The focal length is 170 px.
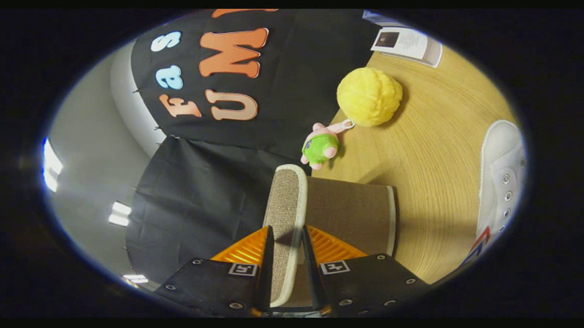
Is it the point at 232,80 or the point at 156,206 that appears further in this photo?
the point at 156,206

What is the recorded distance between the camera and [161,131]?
97.3cm

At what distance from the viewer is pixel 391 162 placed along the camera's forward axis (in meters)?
0.265

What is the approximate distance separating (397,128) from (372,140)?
0.087 metres

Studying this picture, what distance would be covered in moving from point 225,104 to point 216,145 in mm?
439

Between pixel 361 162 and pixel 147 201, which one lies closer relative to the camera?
pixel 361 162

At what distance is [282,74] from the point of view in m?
0.591

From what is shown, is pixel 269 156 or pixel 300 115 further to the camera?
pixel 269 156

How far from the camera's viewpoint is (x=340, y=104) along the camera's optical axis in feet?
1.101

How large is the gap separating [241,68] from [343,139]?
527 millimetres

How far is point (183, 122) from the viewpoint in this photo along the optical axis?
88.8cm

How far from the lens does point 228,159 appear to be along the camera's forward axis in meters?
1.114

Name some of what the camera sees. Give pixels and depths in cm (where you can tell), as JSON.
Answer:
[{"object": "white lace-up shoe", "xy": [503, 178]}, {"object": "printed sheet", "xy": [407, 43]}, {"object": "box", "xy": [351, 211]}, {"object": "wooden table", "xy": [427, 148]}, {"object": "fuzzy yellow ball", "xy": [369, 97], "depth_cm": 23.9}, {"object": "black cloth wall", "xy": [200, 194], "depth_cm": 93.3}]

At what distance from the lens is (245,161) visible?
1.138 m

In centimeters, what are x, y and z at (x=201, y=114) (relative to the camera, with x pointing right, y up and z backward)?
(-52.4, 33.9, -82.3)

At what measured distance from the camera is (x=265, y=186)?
111.5 centimetres

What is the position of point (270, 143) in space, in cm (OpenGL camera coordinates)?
(-13.6, 15.0, -103.9)

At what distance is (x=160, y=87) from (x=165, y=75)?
0.107 m
